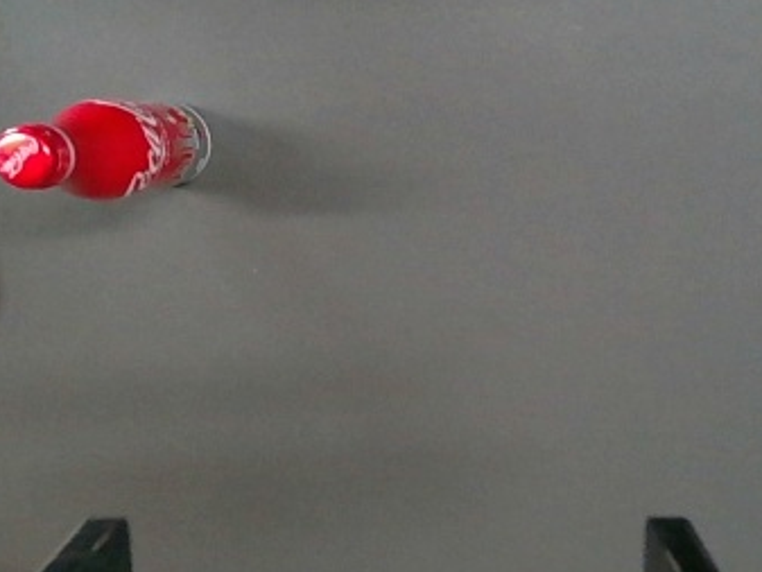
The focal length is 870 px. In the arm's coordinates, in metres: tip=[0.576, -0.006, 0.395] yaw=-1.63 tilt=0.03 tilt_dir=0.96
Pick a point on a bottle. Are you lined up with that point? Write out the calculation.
Bottle: at (102, 148)
Where the gripper would land: (436, 245)
Error right in the image ~ -0.156 m
Error up in the image ~ 0.067 m
Image right, in the arm's axes = (cos(yaw), sin(yaw)) = (cos(-1.63), sin(-1.63)) = (-0.059, -0.998)
Image up, in the arm's axes = (-sin(yaw), cos(yaw)) = (0.998, -0.059)
Move = error right * image right + error up * image up = -0.156 * (-0.059, -0.998) + 0.067 * (0.998, -0.059) = (0.076, 0.152) m
Goal = tip + move = (0.576, -0.006) + (0.076, 0.152) = (0.652, 0.146) m
Length of the move = sqrt(0.076**2 + 0.152**2) = 0.170 m
Lined up (within 0.02 m)? 0.170 >= 0.02, so no
